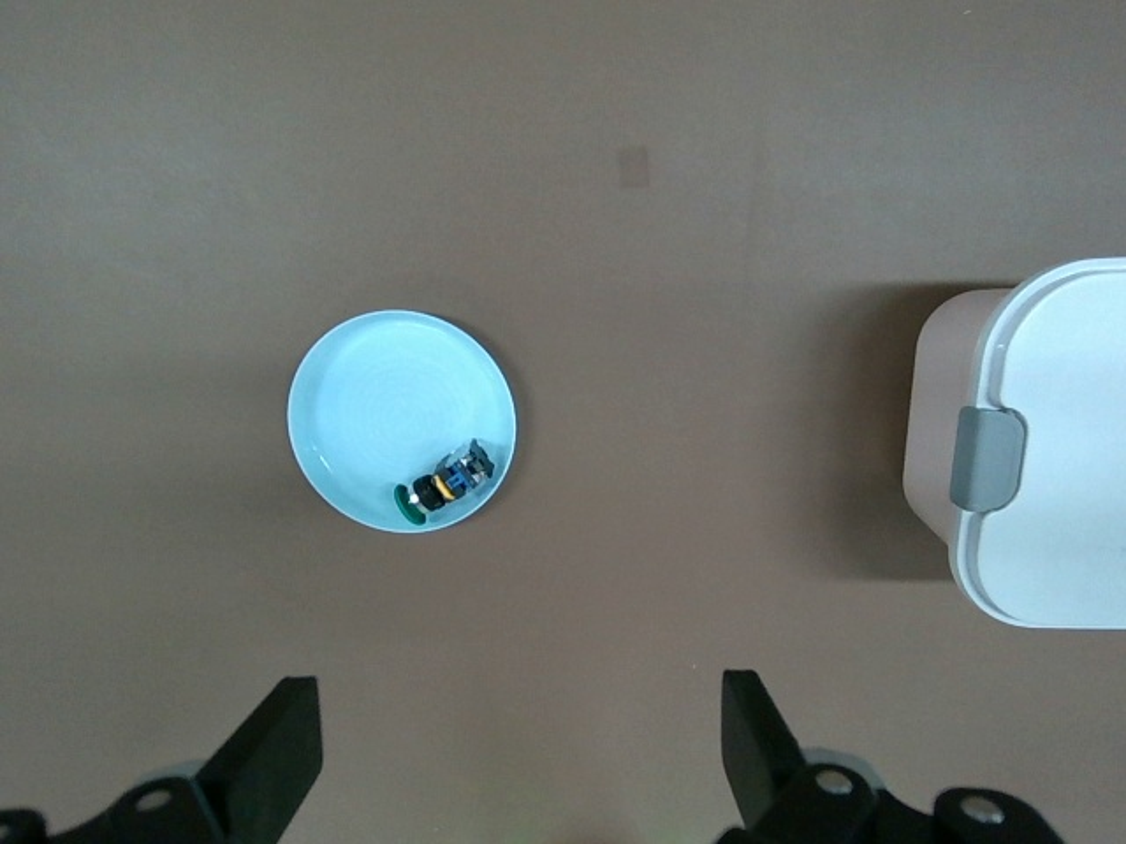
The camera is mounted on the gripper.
How wide must the gripper open to fit around the blue plate at column 396, row 387?
[a] 31 centimeters [b] 18 centimeters
[b] 18 centimeters
